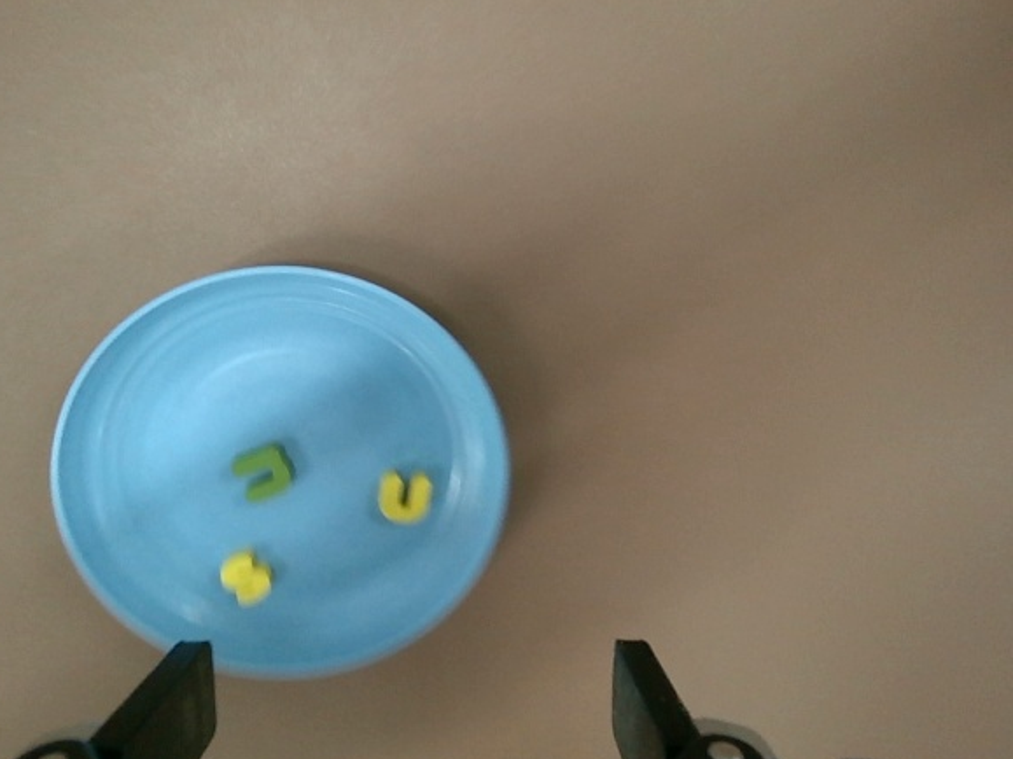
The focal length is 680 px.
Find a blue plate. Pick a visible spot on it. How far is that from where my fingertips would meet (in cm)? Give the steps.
Where the fingertips would meet: at (416, 655), depth ≈ 16.4 cm
Blue plate: at (315, 364), depth ≈ 30.8 cm
Ahead = object depth - fingertip depth = 30.8 - 16.4 = 14.4 cm
Right of the fingertips ≈ -5.4 cm
Down from the fingertips ≈ -7.8 cm
Distance = √(ahead² + right² + down²) = √(14.4² + (-5.4)² + (-7.8)²) = 17.2 cm
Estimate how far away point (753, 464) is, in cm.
37.0
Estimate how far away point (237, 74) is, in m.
0.273
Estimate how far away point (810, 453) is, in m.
0.374
